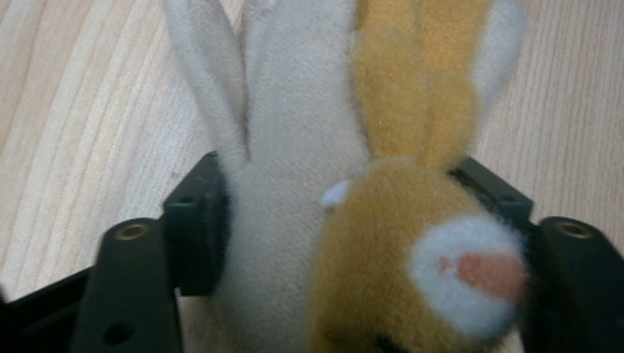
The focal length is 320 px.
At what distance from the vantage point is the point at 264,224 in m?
0.08

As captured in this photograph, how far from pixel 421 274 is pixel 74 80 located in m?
0.13

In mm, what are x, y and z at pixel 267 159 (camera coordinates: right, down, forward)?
(-11, -4, 80)

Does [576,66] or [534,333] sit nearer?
[534,333]

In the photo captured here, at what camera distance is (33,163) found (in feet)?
0.35

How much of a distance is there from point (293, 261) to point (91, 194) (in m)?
0.08

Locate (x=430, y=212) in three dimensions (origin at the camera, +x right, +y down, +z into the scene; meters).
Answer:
(0.024, 0.007, 0.066)

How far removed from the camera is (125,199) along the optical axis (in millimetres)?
106

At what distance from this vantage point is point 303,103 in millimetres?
79

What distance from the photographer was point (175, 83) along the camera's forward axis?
0.370 ft

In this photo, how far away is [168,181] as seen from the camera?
0.11 meters

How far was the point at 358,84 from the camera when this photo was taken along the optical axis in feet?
0.26

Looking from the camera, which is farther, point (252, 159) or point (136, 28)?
point (136, 28)

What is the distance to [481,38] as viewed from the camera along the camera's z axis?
0.10 m

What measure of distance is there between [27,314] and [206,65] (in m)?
0.07

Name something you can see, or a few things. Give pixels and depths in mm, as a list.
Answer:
- soft tan-and-cream plush rabbit (368,221): 66 mm

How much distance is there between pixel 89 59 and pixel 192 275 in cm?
9.1

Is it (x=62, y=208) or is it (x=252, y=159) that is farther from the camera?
(x=62, y=208)
